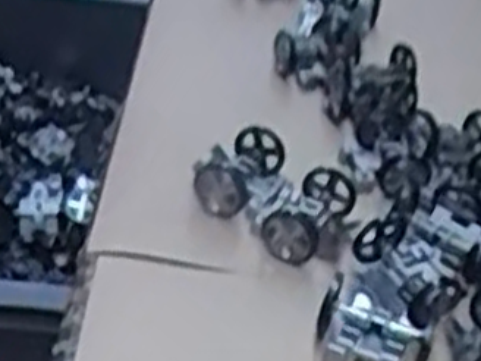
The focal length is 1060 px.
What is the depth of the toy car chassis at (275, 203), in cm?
51.4
